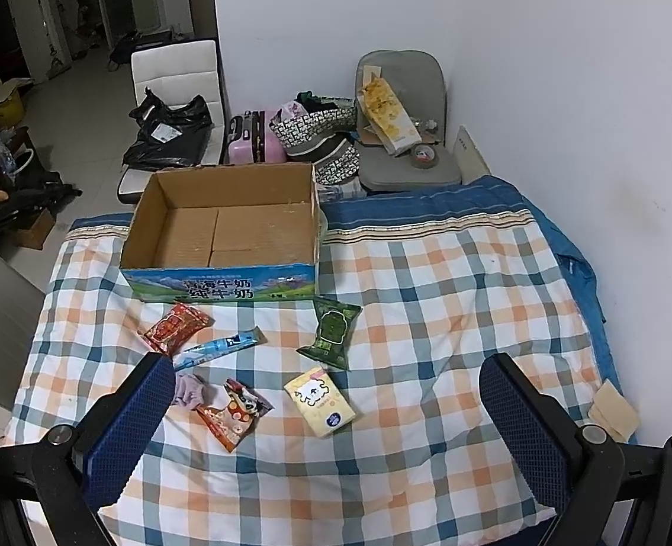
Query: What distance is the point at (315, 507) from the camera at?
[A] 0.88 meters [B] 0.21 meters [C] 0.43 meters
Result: C
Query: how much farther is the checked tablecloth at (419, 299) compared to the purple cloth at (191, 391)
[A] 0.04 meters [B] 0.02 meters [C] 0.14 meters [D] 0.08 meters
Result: C
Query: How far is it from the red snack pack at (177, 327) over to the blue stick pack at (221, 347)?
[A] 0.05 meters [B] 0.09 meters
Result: B
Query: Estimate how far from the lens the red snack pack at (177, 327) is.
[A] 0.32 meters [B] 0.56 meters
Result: B
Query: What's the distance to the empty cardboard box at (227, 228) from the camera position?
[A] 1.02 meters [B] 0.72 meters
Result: B
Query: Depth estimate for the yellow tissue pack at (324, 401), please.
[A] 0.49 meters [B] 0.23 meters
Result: A
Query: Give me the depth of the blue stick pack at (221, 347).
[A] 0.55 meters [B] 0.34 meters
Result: A
